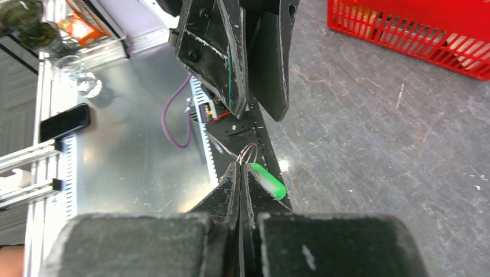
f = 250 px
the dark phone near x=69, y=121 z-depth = 671 millimetres
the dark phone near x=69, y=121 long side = 150 millimetres
